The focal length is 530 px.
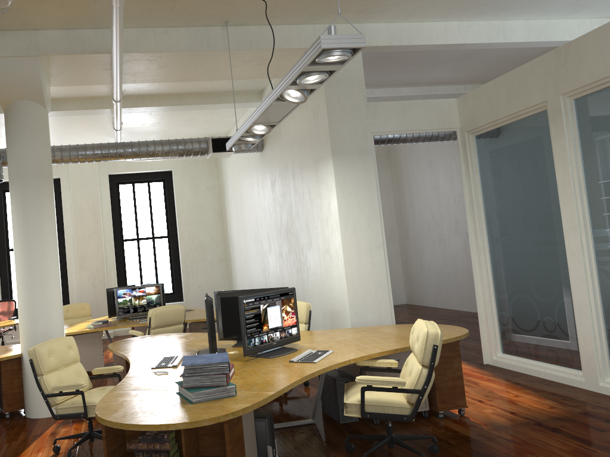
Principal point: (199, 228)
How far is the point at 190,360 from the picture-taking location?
140 inches

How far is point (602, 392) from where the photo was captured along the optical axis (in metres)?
5.08

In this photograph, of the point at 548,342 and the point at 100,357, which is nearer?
the point at 548,342

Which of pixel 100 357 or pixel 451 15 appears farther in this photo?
pixel 100 357

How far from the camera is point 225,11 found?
237 inches

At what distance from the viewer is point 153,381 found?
4.03 m

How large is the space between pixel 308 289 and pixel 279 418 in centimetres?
279

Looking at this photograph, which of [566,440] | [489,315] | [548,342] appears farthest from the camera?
[489,315]

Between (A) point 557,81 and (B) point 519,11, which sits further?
(B) point 519,11

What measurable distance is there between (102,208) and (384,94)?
6.89 metres

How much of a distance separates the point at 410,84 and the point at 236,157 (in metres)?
3.71

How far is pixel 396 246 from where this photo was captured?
1398 cm

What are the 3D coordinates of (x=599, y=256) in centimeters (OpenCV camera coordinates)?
(385, 27, 508)

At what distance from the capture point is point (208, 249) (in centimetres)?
1321

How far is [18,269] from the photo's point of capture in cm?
621

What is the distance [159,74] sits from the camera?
7024 mm

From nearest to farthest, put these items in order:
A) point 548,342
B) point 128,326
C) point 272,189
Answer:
point 548,342 → point 128,326 → point 272,189

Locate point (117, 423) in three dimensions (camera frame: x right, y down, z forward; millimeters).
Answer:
(-477, 1129, 3058)

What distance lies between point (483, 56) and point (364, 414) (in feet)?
22.8

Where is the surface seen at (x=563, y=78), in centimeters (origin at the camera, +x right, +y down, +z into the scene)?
(360, -148, 522)

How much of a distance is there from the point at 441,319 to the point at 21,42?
9239 mm

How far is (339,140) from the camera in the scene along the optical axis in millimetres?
6541

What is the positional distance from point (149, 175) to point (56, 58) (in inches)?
282
